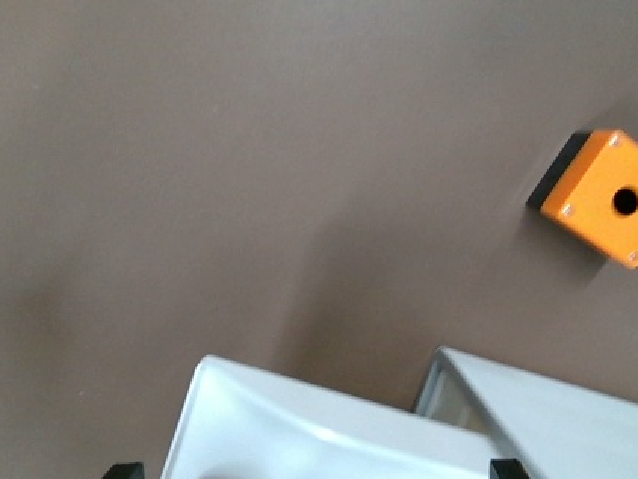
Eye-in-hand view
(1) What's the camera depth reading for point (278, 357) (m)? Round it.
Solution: 0.49
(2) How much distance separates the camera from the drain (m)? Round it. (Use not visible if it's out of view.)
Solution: not visible
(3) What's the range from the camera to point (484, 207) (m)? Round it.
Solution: 0.47
